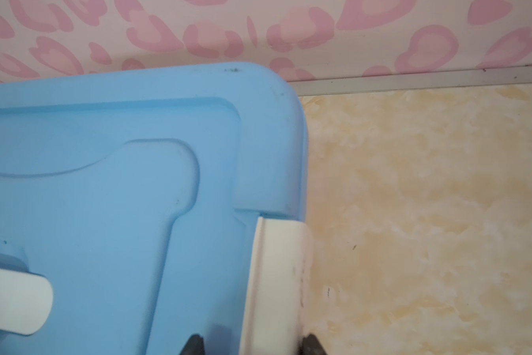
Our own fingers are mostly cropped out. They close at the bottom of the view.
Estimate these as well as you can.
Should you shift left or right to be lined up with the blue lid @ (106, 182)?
Left!
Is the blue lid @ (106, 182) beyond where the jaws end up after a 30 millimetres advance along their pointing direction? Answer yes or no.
yes
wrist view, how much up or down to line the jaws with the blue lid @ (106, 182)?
The blue lid @ (106, 182) is 35 millimetres up.
